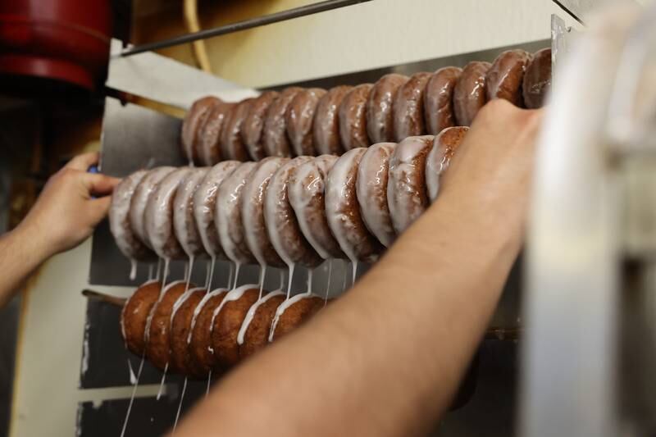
> Check the length of the glazed donut located at (348, 210). A rough figure will do. Answer in a sentence.
The estimated length of the glazed donut located at (348, 210) is 9 cm.
> What's the overall length of the white glazed donut located at (375, 191)? A rough figure will do. Answer in a sentence.
The length of the white glazed donut located at (375, 191) is about 8 cm.
